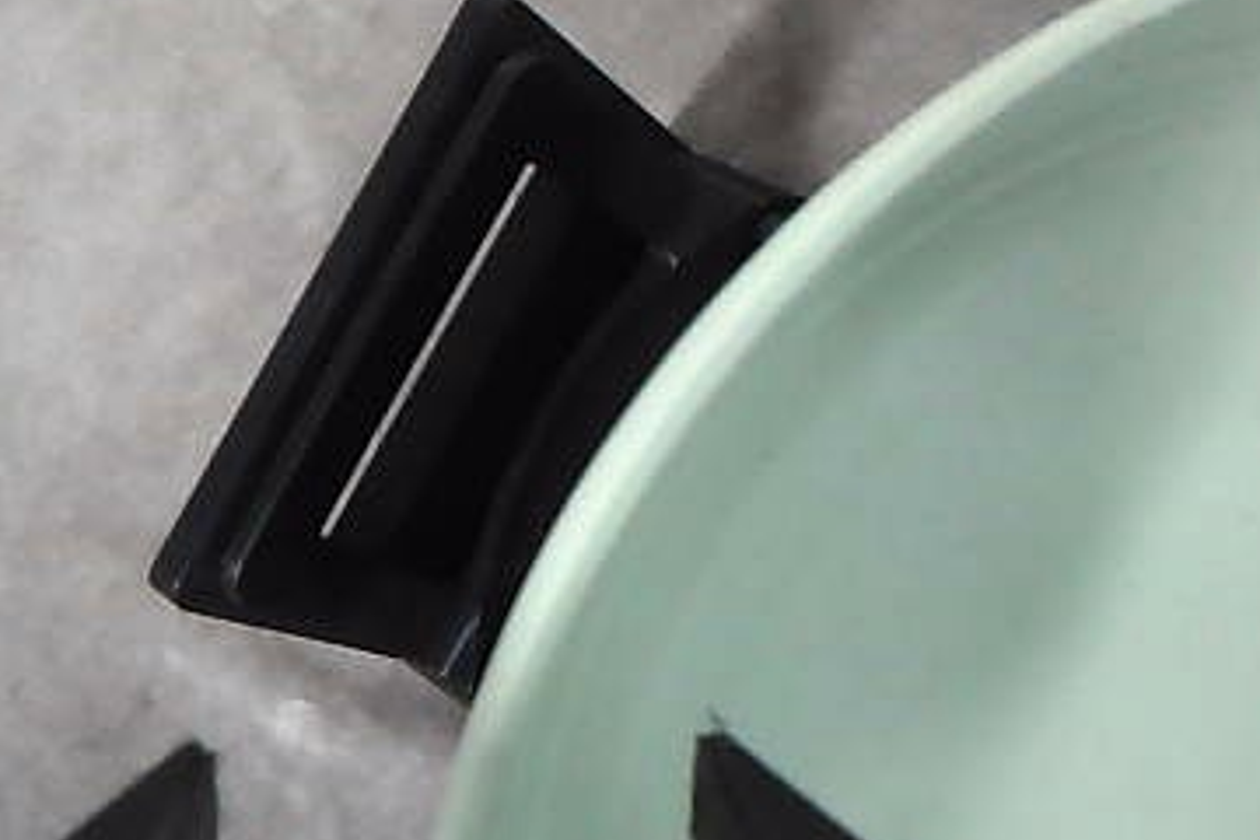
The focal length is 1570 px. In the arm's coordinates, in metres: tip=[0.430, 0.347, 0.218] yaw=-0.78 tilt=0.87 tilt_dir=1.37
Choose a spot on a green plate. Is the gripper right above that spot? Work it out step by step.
Green plate: pixel (1072, 505)
Going straight down, the gripper lands at: (461, 794)
Offset right in the picture ≈ 0.035 m
Offset up in the picture ≈ 0.036 m
Picture right, in the arm's axes = (cos(yaw), sin(yaw)) = (cos(-0.78), sin(-0.78)) = (0.711, -0.703)
Picture up, in the arm's axes = (-sin(yaw), cos(yaw)) = (0.703, 0.711)
Move = offset right × picture right + offset up × picture up = 0.035 × (0.711, -0.703) + 0.036 × (0.703, 0.711) = (0.050, 0.001) m
New position = tip + move = (0.430, 0.347) + (0.050, 0.001) = (0.480, 0.348) m
Distance to move = √(0.050² + 0.001²) = 0.050 m
Lined up (within 0.02 m)? 0.050 ≥ 0.02, so no
